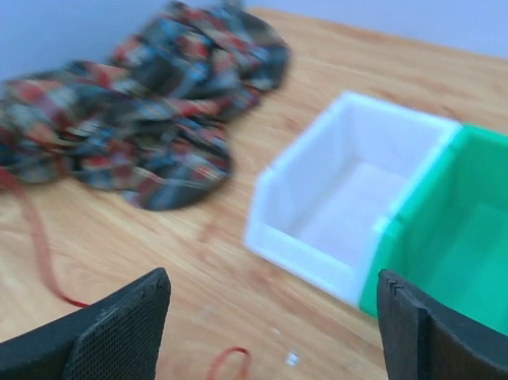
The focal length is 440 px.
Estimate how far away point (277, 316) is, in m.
0.378
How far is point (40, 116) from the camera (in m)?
0.488
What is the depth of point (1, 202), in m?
0.540
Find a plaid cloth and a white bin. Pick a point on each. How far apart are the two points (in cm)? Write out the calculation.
Plaid cloth: pixel (113, 124), depth ≈ 49.1 cm
White bin: pixel (335, 185), depth ≈ 46.4 cm
Gap across the image ≈ 25.7 cm
Depth gap = 49.1 - 46.4 = 2.7 cm
Total distance = sqrt(gap across the image^2 + depth gap^2) = sqrt(25.7^2 + 2.7^2) = 25.8 cm
